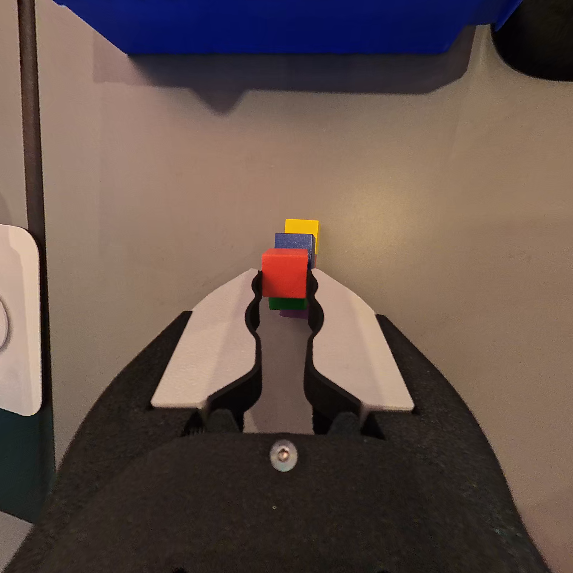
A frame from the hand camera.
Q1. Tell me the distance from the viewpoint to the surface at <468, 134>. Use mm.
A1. That's 173 millimeters.

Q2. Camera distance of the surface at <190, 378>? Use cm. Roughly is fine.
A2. Depth: 7 centimeters.

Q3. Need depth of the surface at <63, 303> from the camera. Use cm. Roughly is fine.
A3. 26 centimeters.

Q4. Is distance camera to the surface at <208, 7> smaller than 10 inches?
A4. Yes

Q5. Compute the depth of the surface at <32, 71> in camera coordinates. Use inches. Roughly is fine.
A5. I'd estimate 9 inches.

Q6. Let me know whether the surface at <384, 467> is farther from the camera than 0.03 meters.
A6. Yes

